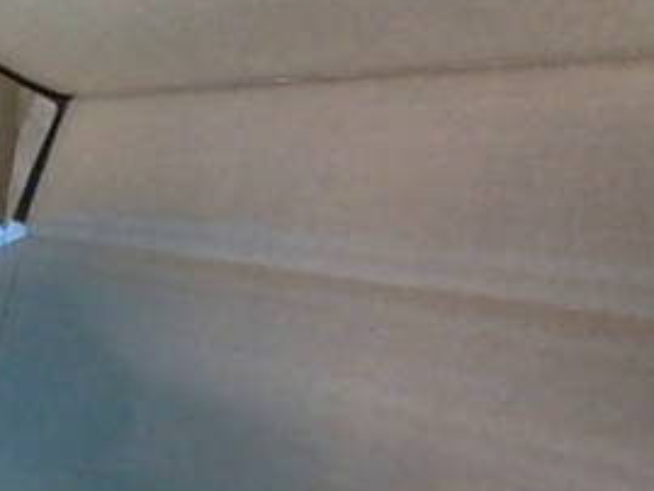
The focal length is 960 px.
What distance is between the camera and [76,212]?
33.8 centimetres

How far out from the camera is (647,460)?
0.511ft

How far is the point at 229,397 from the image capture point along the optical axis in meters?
0.248

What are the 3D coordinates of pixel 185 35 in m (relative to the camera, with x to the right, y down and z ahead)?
(-0.035, -0.053, 0.261)

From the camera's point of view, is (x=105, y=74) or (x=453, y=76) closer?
(x=453, y=76)

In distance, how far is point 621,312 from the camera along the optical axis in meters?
0.169

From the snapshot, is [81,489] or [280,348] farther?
[81,489]

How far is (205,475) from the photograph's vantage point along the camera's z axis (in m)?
0.248

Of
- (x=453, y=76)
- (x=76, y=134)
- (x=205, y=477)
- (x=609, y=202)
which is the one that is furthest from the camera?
(x=76, y=134)

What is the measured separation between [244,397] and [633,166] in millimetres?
117

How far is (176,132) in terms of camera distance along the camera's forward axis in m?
0.303

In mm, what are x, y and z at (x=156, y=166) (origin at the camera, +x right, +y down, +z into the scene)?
(-51, -23, 306)

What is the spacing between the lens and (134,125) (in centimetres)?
32.3

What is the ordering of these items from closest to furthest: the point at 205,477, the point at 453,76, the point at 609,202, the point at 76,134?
the point at 609,202 < the point at 453,76 < the point at 205,477 < the point at 76,134

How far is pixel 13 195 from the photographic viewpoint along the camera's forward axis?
0.362 meters

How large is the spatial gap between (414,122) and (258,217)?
0.056 metres

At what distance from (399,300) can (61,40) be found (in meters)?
0.145

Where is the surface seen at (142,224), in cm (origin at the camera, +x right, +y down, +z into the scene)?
(-5.5, -0.5, 30.4)

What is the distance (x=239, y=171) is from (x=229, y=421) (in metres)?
0.070

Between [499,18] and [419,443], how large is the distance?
87 mm

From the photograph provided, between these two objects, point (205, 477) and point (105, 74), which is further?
point (105, 74)

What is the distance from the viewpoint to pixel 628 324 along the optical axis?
16.7 centimetres

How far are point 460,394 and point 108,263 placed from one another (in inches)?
6.12
